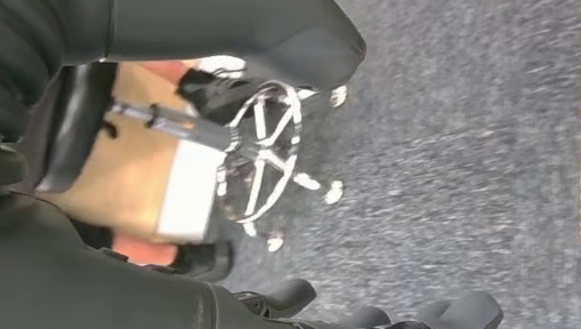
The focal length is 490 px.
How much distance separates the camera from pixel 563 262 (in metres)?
0.58

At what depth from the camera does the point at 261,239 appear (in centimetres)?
123.3

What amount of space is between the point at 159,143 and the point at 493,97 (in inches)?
38.25

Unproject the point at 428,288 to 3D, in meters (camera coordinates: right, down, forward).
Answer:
(0.223, 0.200, 0.761)

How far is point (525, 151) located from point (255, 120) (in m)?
0.73

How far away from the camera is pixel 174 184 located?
1.45m

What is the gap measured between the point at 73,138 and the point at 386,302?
59.5 cm

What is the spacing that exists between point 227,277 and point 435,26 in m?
0.83

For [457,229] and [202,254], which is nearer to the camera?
[457,229]

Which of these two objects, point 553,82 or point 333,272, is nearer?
point 553,82

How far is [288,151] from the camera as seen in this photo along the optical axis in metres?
1.18

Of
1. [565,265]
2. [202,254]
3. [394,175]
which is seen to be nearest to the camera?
[565,265]

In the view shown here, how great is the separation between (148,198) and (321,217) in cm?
58.9

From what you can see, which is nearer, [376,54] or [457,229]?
[457,229]

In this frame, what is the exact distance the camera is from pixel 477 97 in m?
0.78

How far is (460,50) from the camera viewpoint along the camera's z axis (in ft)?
2.75

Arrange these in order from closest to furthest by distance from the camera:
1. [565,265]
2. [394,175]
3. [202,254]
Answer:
1. [565,265]
2. [394,175]
3. [202,254]

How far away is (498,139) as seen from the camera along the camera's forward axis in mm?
720

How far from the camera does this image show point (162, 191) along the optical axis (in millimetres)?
1447

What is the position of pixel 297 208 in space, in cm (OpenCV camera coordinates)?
(2.0, 10.2, 113.9)

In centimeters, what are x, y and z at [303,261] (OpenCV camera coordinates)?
(3.0, 21.1, 107.2)

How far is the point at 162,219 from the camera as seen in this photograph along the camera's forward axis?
56.69 inches

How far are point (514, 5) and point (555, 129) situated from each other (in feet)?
0.80
